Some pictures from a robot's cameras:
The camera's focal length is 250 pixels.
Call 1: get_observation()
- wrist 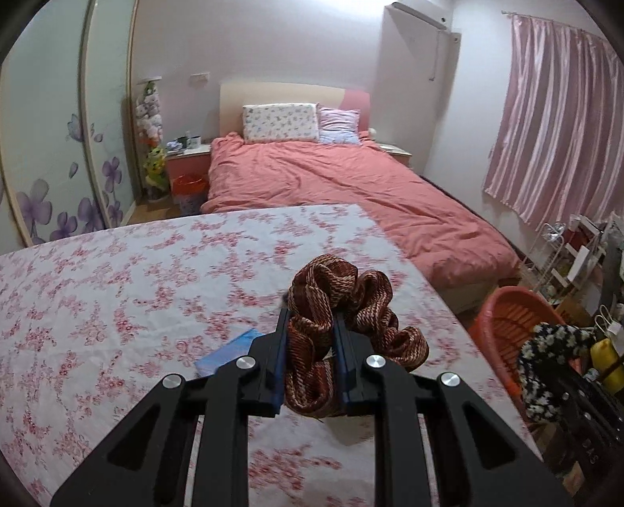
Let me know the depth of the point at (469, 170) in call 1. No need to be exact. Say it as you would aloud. Eight feet.
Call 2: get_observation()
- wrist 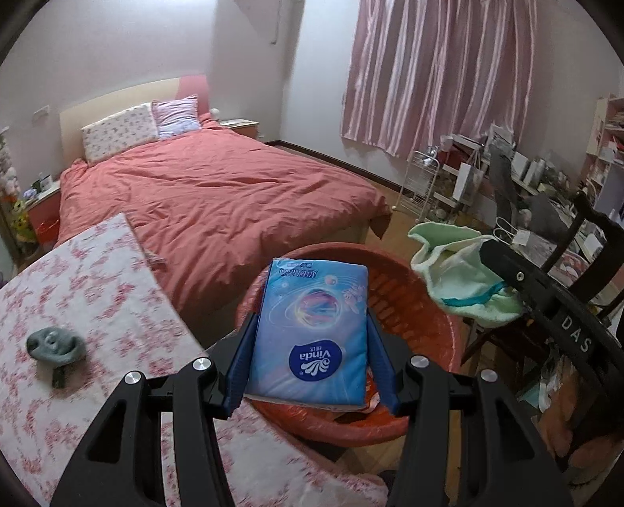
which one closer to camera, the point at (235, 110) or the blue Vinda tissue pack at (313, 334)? The blue Vinda tissue pack at (313, 334).
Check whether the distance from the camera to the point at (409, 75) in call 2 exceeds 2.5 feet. Yes.
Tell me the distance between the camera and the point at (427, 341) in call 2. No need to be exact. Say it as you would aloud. One foot.
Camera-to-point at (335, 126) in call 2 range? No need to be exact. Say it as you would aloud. Eight feet.
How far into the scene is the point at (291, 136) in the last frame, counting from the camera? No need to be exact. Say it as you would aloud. Ten feet.
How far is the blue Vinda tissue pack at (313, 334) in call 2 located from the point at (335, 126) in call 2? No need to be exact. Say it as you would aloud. Nine feet.
